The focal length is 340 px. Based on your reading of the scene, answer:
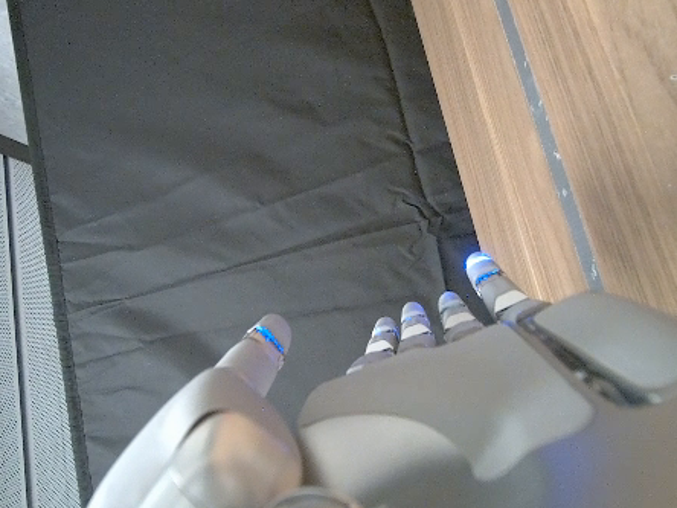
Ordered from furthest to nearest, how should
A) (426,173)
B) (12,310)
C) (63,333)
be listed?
(12,310)
(63,333)
(426,173)

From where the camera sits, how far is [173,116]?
67.2 centimetres

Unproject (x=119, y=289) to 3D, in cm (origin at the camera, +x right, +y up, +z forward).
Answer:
(-43.7, -6.5, 67.5)

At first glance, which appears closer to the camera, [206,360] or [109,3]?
[206,360]

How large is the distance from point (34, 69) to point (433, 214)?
90.8 cm

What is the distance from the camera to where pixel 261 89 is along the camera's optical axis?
2.068ft

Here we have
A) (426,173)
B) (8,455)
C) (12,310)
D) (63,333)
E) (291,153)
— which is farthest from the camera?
(12,310)

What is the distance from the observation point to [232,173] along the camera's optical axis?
0.632 m

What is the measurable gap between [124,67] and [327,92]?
44.1 cm

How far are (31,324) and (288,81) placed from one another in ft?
4.573

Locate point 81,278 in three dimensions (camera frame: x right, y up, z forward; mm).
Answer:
(-529, -47, 698)

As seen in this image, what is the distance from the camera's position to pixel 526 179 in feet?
0.918

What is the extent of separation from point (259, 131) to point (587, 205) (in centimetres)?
54.4

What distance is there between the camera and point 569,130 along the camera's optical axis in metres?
0.204

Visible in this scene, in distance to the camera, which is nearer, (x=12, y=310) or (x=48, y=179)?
(x=48, y=179)

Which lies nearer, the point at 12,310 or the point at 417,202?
the point at 417,202

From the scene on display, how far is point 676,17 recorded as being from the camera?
12.4 cm

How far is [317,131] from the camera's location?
599 mm

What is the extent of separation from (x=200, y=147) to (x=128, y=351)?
39.3cm

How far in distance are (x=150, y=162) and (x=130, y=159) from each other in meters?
0.048

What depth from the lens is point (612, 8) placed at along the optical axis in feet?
0.499

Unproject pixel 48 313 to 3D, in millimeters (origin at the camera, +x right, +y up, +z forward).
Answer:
(-1172, -222, 1362)

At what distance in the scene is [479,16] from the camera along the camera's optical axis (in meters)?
0.302
